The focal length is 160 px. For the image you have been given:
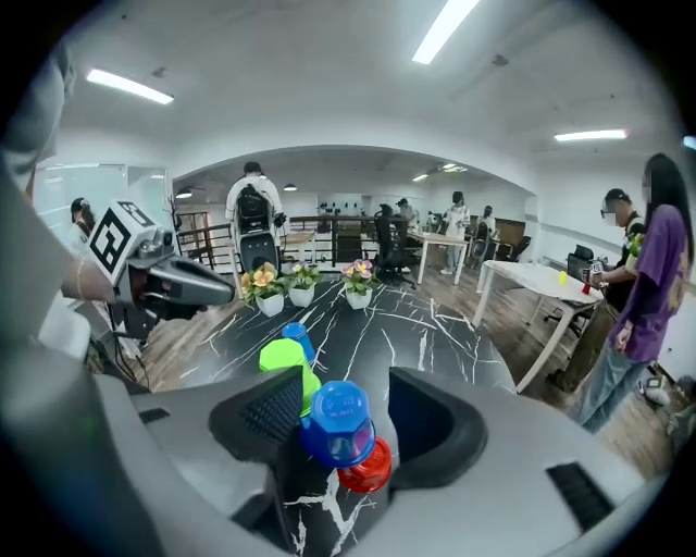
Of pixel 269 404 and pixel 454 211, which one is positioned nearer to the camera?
pixel 269 404

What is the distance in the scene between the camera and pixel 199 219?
3720 millimetres

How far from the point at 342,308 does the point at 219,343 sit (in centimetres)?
37.5

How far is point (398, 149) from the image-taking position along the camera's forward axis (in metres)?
2.06

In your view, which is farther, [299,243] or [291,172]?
[291,172]

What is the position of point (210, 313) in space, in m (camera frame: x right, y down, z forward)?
(-1.840, 0.378, 1.815)

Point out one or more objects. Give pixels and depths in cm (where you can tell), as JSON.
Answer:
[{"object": "translucent blue plastic cup", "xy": [336, 419], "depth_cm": 10.3}, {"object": "red plastic cup", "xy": [368, 468]}]

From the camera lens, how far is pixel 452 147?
2.02 metres

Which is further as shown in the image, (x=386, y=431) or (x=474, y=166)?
(x=474, y=166)

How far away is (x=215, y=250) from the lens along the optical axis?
3.20 metres

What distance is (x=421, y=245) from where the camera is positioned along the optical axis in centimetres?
267.1

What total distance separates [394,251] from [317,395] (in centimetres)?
221.5

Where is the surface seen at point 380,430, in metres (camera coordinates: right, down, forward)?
(0.050, 0.225, 0.204)

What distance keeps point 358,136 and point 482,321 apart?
2.98m

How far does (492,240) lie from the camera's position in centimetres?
335.7

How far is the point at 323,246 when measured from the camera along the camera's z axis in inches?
131.63

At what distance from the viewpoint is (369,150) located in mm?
2162

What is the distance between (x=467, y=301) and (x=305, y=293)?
91.62 inches
